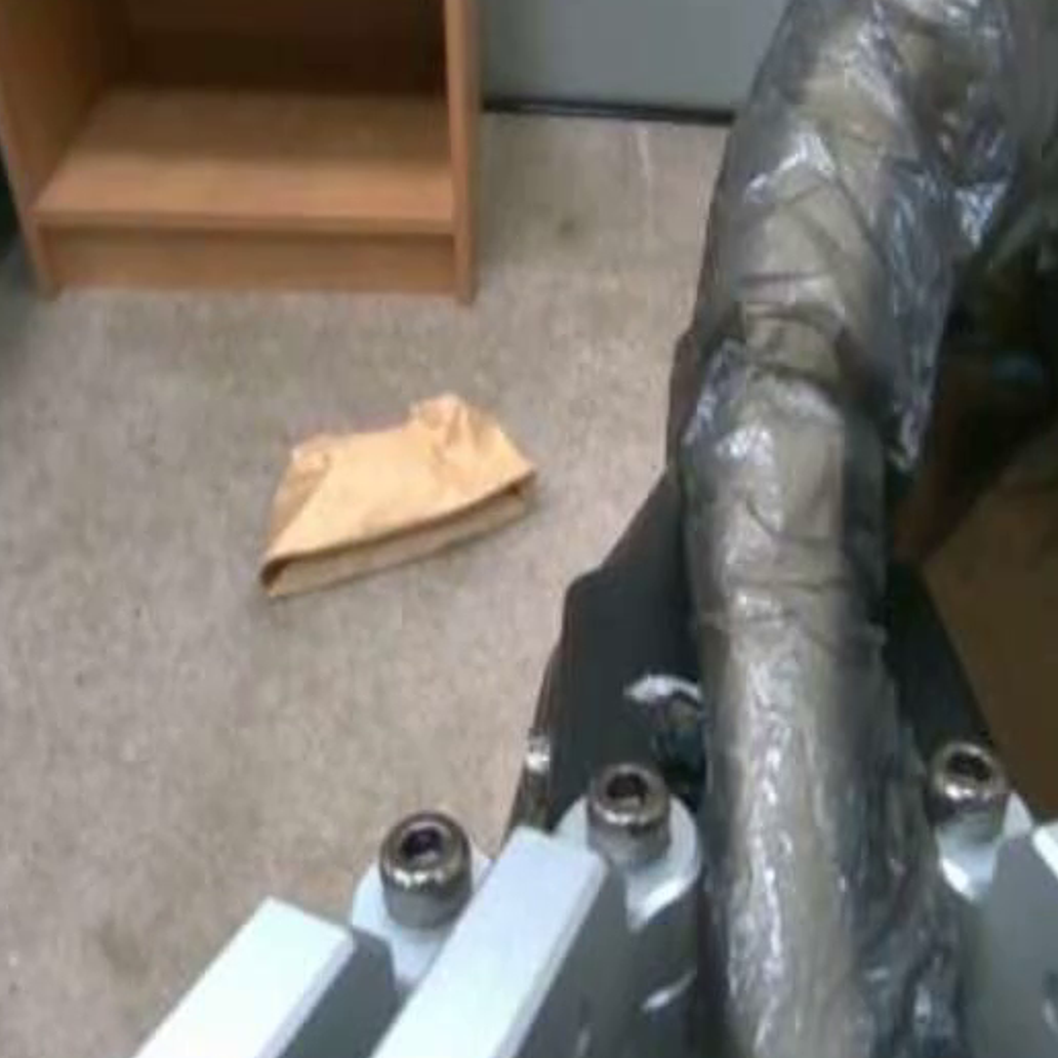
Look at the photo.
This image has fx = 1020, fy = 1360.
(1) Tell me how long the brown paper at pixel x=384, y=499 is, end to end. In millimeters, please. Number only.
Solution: 177
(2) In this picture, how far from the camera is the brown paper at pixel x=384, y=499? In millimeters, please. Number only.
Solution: 704
